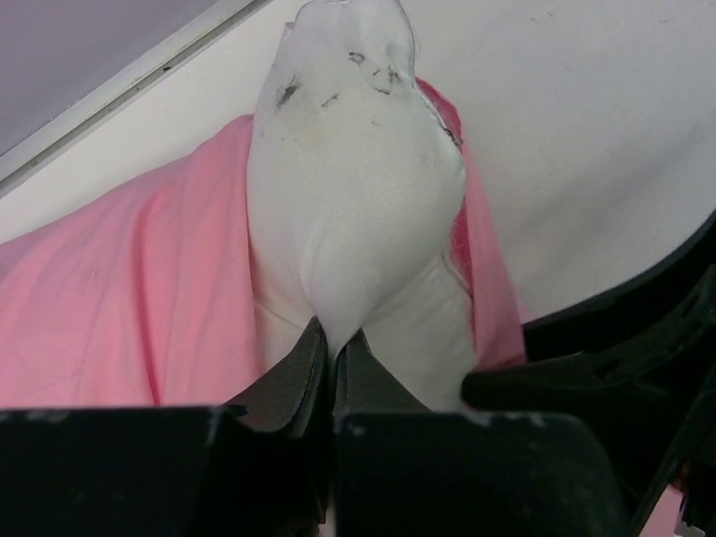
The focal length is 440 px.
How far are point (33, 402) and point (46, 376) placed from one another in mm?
23

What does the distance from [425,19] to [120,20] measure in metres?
0.278

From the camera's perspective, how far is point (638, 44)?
0.409 meters

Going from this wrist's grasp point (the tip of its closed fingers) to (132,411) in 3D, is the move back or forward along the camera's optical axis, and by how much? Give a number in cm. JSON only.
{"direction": "back", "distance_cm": 11.6}

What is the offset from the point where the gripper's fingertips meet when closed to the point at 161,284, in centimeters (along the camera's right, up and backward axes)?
(-15.3, 0.8, -20.8)

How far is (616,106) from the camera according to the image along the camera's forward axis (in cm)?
40.6

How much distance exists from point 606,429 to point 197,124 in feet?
1.347

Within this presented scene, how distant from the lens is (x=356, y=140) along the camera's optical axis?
0.465 ft

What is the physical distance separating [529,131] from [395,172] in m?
0.325

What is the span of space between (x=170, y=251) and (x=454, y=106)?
28.6 cm

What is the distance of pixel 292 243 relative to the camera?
0.148 metres

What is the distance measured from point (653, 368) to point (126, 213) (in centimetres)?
39.8

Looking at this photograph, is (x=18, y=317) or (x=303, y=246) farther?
(x=18, y=317)

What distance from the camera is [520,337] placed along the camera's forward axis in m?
0.224

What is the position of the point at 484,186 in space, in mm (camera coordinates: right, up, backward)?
(120, 81, -407)

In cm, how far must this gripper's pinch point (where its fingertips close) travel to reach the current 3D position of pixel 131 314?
27.1

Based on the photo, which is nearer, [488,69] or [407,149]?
[407,149]

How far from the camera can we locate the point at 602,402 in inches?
5.89

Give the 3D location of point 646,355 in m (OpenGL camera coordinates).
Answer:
(0.089, -0.025, -0.133)

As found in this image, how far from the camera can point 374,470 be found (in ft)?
0.099

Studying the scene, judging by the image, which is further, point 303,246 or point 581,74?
point 581,74

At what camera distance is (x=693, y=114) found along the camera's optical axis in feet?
1.322

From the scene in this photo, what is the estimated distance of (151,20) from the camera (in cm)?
40.2

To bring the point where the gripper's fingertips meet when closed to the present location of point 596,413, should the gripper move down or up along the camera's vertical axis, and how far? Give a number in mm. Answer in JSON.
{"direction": "down", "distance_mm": 32}

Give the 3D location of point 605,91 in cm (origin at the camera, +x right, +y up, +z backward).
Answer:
(23.4, 17.1, -40.8)
